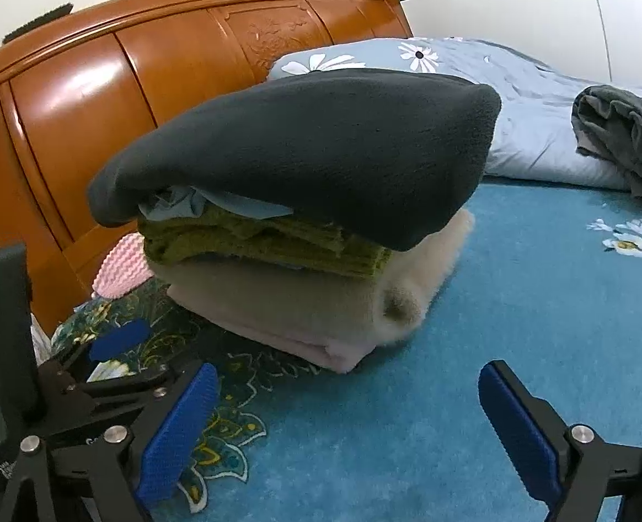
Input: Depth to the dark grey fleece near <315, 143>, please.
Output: roughly 137 mm
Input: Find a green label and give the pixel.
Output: not found
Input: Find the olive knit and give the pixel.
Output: <259, 236>
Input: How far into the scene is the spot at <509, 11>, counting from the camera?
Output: roughly 1112 mm
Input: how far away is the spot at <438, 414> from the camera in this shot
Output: roughly 201 mm
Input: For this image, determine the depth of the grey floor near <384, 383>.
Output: no grey floor visible
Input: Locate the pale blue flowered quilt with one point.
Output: <530, 111>
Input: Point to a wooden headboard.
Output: <126, 77>
